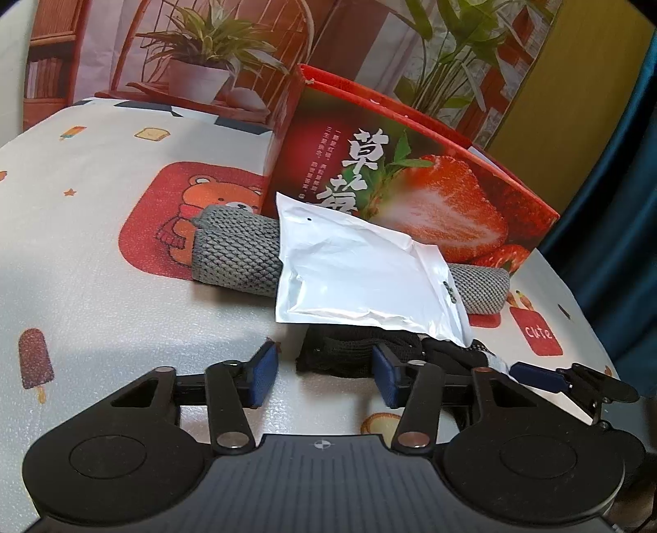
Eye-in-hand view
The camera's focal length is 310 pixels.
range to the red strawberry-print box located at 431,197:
23.8 cm
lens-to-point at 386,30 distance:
47.2 cm
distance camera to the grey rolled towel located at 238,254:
16.7 cm
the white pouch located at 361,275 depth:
17.3 cm
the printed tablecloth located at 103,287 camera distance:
14.8 cm
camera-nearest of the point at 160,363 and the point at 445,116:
the point at 160,363
